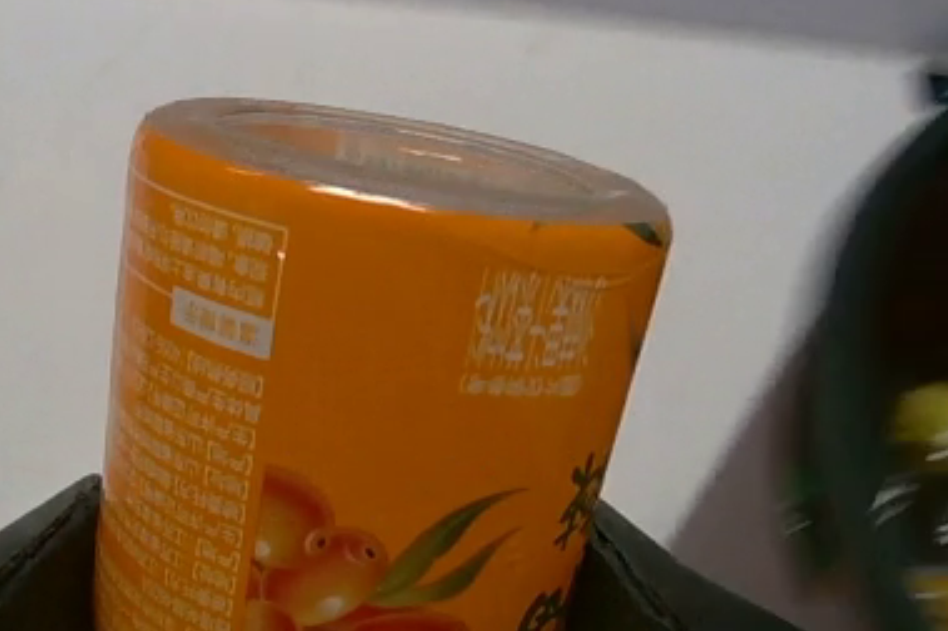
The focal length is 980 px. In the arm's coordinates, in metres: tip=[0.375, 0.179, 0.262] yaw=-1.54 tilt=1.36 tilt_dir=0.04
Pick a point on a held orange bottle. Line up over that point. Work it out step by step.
Held orange bottle: pixel (351, 507)
Spot straight below the gripper: (334, 504)
Gap right in the picture: about 0.004 m
Gap up in the picture: about -0.019 m
Picture right, in the arm's axes = (cos(yaw), sin(yaw)) = (cos(-1.54), sin(-1.54)) = (0.031, -1.000)
Picture up, in the arm's axes = (-sin(yaw), cos(yaw)) = (1.000, 0.031)
Move = gap right * picture right + gap up * picture up = 0.004 * (0.031, -1.000) + (-0.019) * (1.000, 0.031) = (-0.019, -0.005) m
Target = tip + move = (0.375, 0.179) + (-0.019, -0.005) = (0.356, 0.174) m
Distance to move = sqrt((-0.019)^2 + (-0.005)^2) = 0.01965 m
Lined up already (within 0.02 m)? 0.01965 < 0.02, so yes
